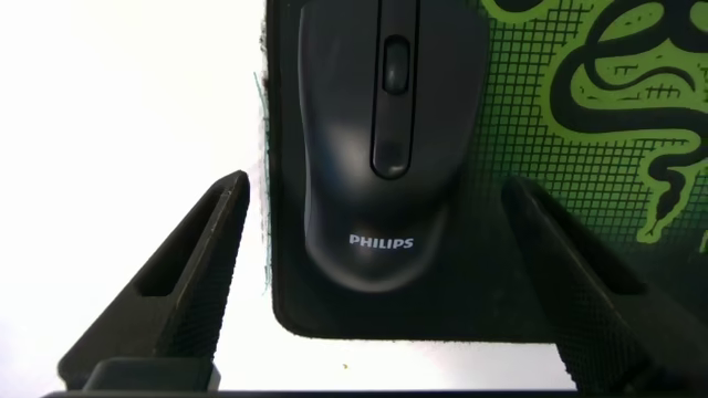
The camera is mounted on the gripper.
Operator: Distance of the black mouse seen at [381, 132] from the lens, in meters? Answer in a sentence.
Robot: The black mouse seen at [381, 132] lies at roughly 0.098 m from the camera.
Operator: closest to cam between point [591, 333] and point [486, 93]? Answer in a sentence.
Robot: In the comparison between point [591, 333] and point [486, 93], the closer to the camera is point [591, 333].
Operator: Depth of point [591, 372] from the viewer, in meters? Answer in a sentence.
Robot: Relative to the camera, point [591, 372] sits at a depth of 0.079 m.
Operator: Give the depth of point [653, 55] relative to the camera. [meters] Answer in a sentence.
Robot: Point [653, 55] has a depth from the camera of 0.128 m.
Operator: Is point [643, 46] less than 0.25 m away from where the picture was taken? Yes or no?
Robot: Yes.
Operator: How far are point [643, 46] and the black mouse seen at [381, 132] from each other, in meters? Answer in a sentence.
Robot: Going straight from point [643, 46] to the black mouse seen at [381, 132] covers 0.108 m.
